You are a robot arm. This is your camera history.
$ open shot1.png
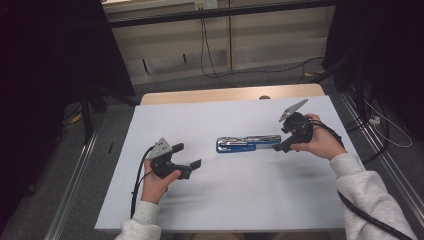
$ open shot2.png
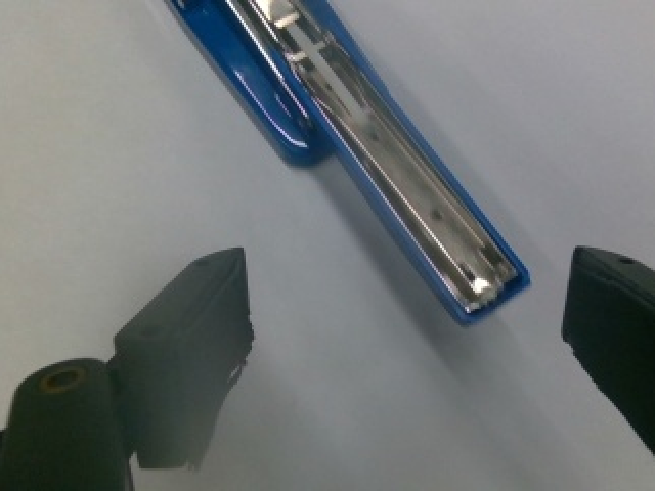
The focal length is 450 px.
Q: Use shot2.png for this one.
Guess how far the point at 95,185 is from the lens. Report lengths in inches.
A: about 7.0 in
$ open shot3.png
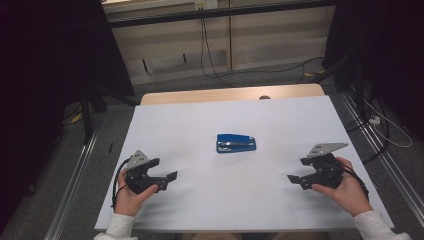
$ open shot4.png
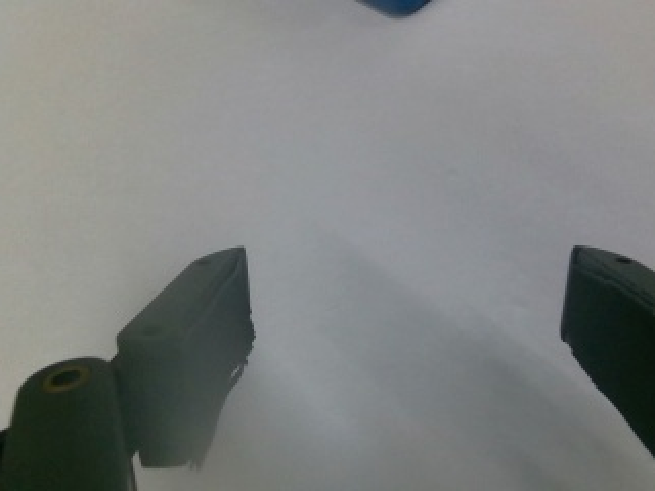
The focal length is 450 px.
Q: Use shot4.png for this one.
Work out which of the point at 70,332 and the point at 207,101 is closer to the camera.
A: the point at 70,332
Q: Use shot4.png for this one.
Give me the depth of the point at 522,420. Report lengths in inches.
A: about 4.6 in
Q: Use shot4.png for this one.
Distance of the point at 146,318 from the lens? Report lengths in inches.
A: about 2.8 in
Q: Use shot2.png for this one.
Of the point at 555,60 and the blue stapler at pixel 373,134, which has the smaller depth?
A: the blue stapler at pixel 373,134
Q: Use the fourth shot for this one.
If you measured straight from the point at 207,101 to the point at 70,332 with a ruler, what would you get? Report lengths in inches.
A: about 4.0 in
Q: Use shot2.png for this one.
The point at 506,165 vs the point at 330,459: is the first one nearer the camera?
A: nope
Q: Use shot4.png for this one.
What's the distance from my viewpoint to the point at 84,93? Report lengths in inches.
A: about 8.0 in
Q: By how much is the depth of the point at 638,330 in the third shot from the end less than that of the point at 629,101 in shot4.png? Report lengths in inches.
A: 3.5 in
